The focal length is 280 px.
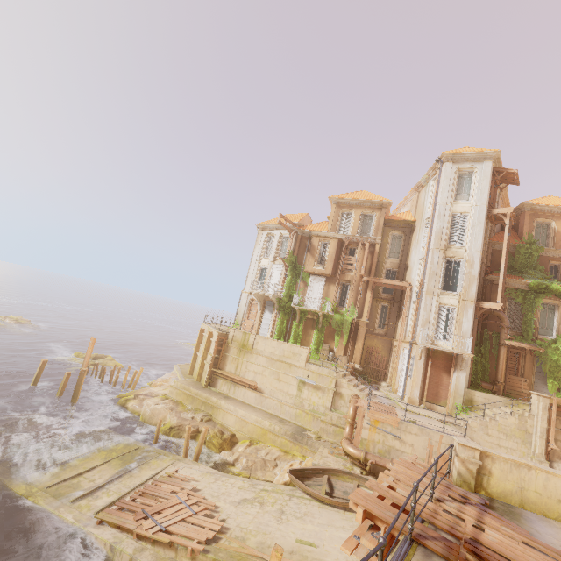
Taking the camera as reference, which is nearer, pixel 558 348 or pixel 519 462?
pixel 519 462

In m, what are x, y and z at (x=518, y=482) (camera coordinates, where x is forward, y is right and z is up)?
(7.54, 6.40, -5.43)

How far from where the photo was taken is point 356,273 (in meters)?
27.9

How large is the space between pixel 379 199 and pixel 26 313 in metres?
79.7

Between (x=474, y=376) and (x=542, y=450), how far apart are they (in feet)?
18.4

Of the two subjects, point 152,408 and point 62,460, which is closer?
point 62,460

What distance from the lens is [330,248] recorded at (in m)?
29.0

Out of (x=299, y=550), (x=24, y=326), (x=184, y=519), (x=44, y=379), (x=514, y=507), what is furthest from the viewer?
(x=24, y=326)

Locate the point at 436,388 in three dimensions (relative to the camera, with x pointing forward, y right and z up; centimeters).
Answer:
(2080, 1154, -803)

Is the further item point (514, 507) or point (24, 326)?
point (24, 326)

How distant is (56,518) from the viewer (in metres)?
12.0

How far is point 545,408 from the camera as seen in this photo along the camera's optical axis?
1641cm

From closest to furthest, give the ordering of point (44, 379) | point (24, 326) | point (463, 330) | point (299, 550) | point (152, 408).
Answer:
point (299, 550) < point (463, 330) < point (152, 408) < point (44, 379) < point (24, 326)

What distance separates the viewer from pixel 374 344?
90.7 feet

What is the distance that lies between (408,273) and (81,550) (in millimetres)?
28667

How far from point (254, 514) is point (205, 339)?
18.7 meters

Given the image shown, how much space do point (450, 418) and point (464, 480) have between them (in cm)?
1328

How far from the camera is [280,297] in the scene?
1150 inches

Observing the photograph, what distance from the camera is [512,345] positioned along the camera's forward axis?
2195 cm

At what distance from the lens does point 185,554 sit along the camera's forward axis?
35.1 ft

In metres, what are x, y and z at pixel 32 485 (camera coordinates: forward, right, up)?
(13.47, -11.89, -9.83)

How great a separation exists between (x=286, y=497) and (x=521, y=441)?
46.7 feet

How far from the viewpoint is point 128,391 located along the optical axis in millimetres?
29078
